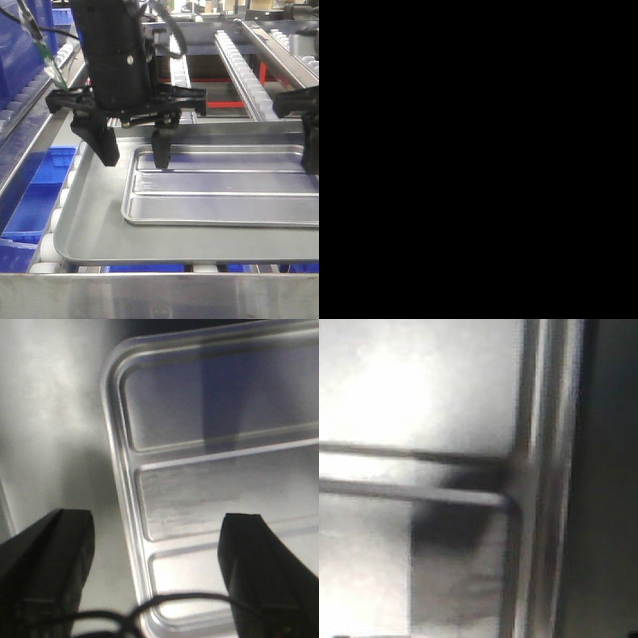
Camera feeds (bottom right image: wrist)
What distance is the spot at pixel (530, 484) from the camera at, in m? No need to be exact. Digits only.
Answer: 0.14
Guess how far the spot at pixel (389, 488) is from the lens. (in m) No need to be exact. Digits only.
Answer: 0.14
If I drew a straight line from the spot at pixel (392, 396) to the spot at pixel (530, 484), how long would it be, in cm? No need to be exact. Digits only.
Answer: 3
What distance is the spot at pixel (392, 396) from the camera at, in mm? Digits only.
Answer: 140
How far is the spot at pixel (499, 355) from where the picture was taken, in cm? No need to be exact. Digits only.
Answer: 14
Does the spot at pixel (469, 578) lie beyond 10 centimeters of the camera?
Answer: Yes
